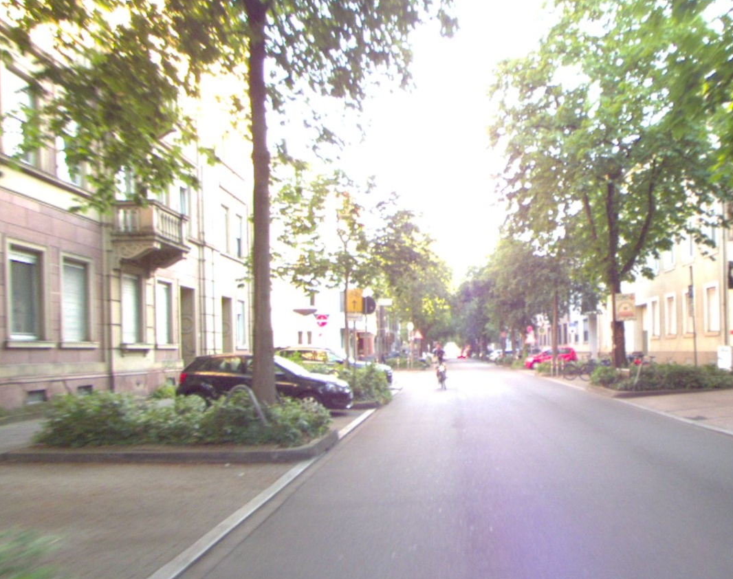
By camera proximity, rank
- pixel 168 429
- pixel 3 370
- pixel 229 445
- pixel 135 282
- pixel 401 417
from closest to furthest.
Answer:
pixel 229 445
pixel 168 429
pixel 3 370
pixel 401 417
pixel 135 282

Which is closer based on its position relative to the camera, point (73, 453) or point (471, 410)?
point (73, 453)

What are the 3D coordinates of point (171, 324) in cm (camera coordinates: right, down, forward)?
(-571, 118, 2061)

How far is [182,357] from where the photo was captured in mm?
22245

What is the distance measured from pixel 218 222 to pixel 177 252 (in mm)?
6467

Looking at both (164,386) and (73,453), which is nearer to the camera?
(73,453)

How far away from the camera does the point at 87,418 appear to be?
405 inches

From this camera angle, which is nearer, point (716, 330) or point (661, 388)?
point (661, 388)

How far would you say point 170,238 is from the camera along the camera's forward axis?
712 inches

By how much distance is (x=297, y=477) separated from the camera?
8.50 m

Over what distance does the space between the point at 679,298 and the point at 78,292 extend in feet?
82.7

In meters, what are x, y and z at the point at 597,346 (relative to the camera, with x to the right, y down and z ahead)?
(18.69, 4.48, 47.45)

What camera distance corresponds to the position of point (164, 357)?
19896 millimetres

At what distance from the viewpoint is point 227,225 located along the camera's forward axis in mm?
26276

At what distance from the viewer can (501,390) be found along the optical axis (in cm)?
2206

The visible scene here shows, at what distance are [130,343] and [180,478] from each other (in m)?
10.2

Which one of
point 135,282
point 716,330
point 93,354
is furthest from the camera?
point 716,330

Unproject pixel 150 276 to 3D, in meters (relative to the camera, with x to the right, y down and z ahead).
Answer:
(-5.65, -0.25, 18.64)

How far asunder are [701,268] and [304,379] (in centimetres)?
2010

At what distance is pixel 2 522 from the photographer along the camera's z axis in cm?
678

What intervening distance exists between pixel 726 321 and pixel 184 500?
75.5 feet

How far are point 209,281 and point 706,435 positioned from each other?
17.5 metres

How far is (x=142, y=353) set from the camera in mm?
18213
